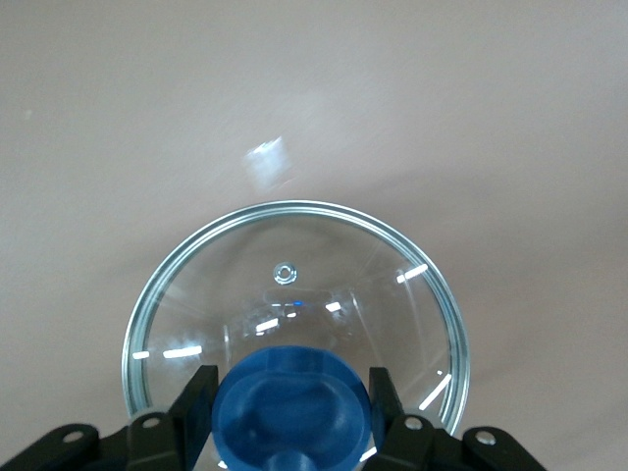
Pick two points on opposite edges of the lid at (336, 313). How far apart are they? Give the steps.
Actual size: about 16.1 cm
Endpoints: (137, 302), (462, 321)
Size in the image = sqrt((462 - 137)^2 + (321 - 302)^2) = 326 px
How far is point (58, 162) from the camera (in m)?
0.252
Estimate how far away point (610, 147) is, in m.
0.272
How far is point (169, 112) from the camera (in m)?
0.251
